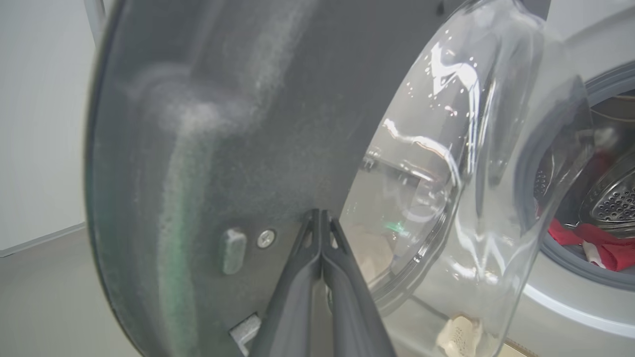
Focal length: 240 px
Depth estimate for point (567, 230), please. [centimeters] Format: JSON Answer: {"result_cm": 38.3}
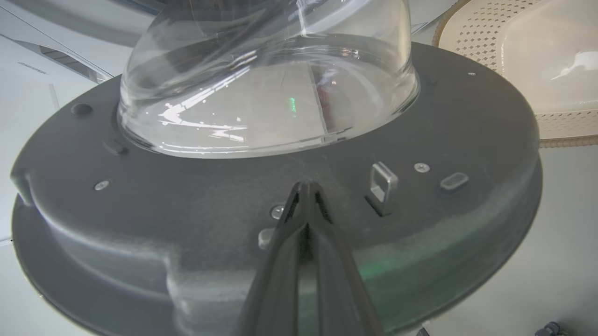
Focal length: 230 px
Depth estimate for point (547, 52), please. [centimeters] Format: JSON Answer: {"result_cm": 32.6}
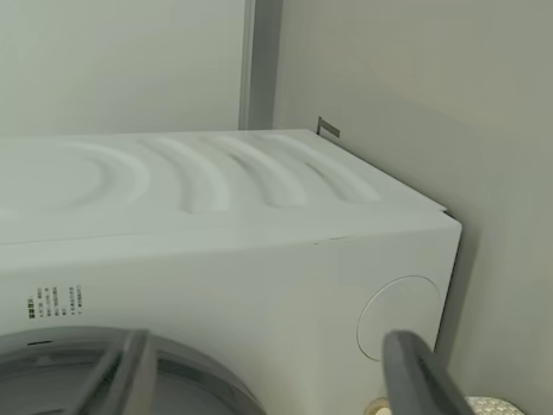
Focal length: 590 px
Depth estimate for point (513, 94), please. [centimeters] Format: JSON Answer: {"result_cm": 61.0}
